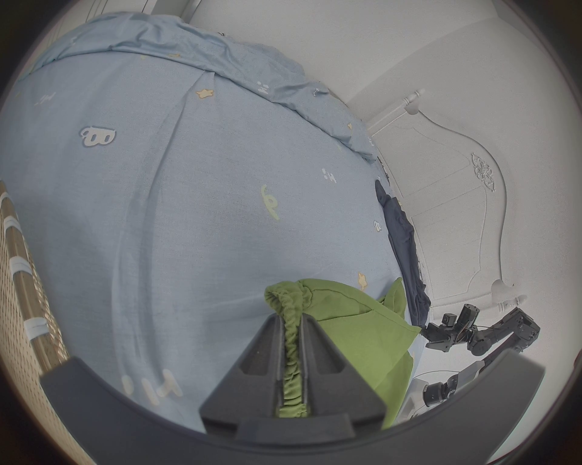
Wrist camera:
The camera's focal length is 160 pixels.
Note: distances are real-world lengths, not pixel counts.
| the spot at (232, 146) / the spot at (246, 104) distance | 148 mm |
| the spot at (393, 260) distance to camera | 454 mm |
| nearer to lens (the spot at (346, 257) / the spot at (232, 146)) | The spot at (232, 146) |
| viewer distance to the spot at (246, 104) | 256 mm |
| deeper object, the spot at (233, 248) vs the spot at (400, 226) | The spot at (400, 226) |
